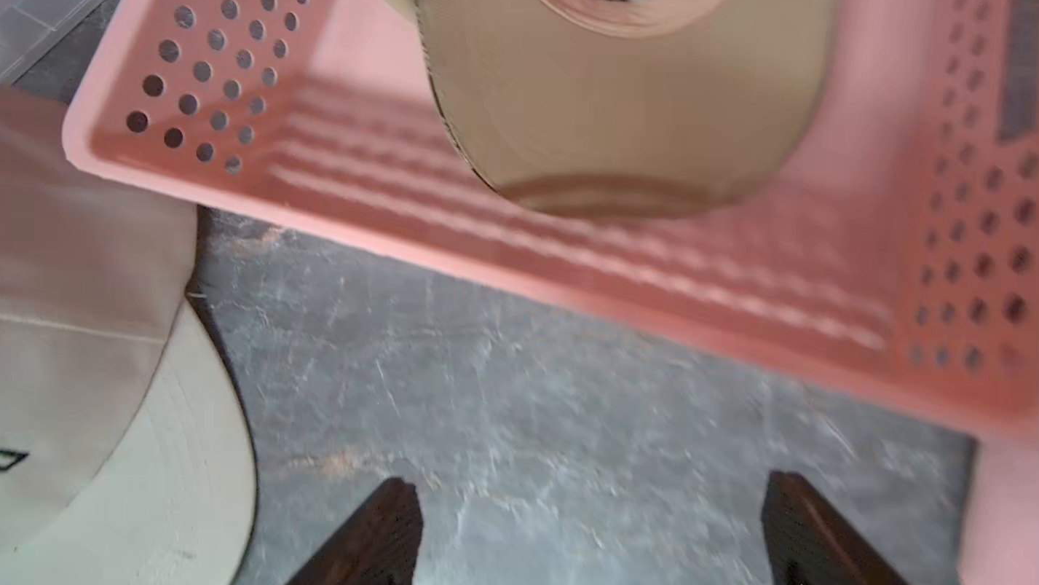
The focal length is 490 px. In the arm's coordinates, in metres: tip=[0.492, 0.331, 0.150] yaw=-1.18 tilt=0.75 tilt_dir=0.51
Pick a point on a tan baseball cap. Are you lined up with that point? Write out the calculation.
Tan baseball cap: at (76, 458)
Spot straight below the gripper: (617, 433)
Offset right in the picture ~ -0.227 m
Offset up in the picture ~ -0.011 m
Picture right, in the arm's axes = (cos(yaw), sin(yaw)) = (cos(-1.18), sin(-1.18)) = (0.381, -0.925)
Picture up, in the arm's axes = (-sin(yaw), cos(yaw)) = (0.925, 0.381)
Move = offset right * picture right + offset up * picture up = -0.227 * (0.381, -0.925) + (-0.011) * (0.925, 0.381) = (-0.097, 0.206) m
New position = tip + move = (0.492, 0.331) + (-0.097, 0.206) = (0.395, 0.537) m
Length of the move = sqrt((-0.097)**2 + 0.206**2) = 0.228 m
Lined up (within 0.02 m)? 0.228 >= 0.02, so no
